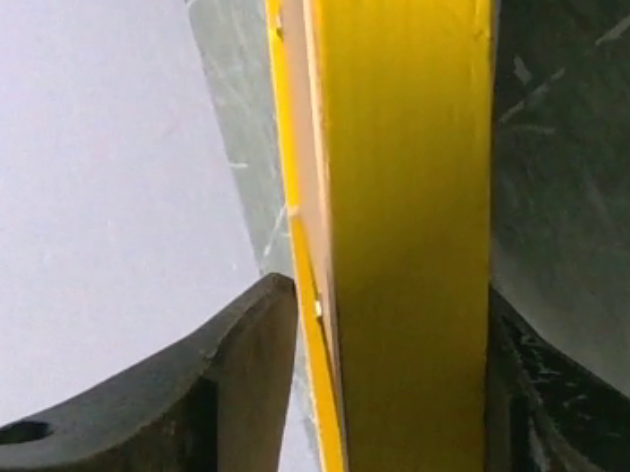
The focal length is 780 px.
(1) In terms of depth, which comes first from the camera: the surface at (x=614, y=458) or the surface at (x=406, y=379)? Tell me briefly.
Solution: The surface at (x=614, y=458) is closer.
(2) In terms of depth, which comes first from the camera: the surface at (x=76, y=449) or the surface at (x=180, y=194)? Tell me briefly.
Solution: The surface at (x=76, y=449) is closer.
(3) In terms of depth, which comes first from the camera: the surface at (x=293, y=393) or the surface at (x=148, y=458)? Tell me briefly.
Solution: The surface at (x=148, y=458) is closer.
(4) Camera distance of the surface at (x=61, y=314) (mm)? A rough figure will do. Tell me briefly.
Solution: The camera is 629 mm from the surface at (x=61, y=314).
